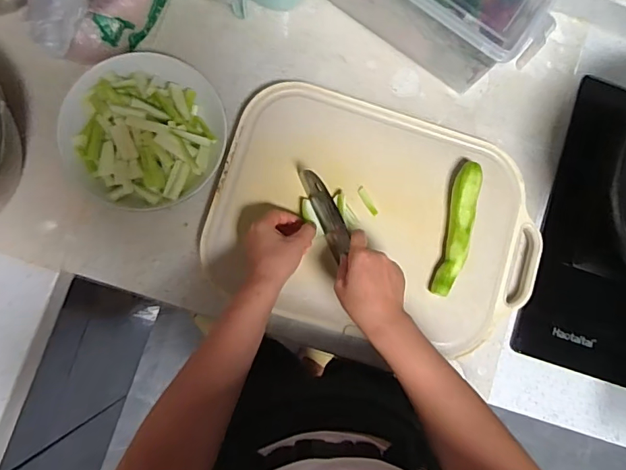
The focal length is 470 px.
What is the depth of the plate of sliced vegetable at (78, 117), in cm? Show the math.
Opposite edges: (55, 131), (227, 131)
Real size: about 21.9 cm
Apparent size = 227 - 55 = 172 px
Distance = focal length * real size / apparent size = 470 * 21.9 / 172 = 59.8 cm
